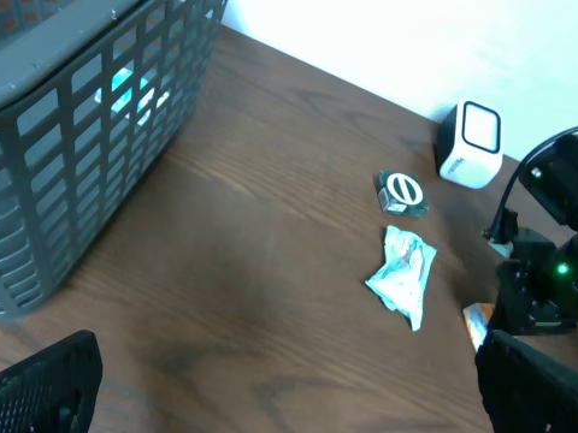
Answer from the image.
[request] In the wrist image, what vertical offset does the grey basket at <37, 128> have from the end effector's pointing axis?
[reply] 30 millimetres up
[request] How far sideways must you move the gripper to be aligned with the crinkled turquoise plastic packet at <396, 283>?
[reply] 126 millimetres right
[request] Still short of the grey basket at <37, 128> after the jaws advance 80 millimetres straight ahead?
[reply] yes
[request] How far does the TCP still need to travel forward to reach the level of the crinkled turquoise plastic packet at <396, 283>?
[reply] 295 millimetres
[request] In this wrist-cam shot, is the grey basket at <37, 128> right of the fingers?
[reply] no
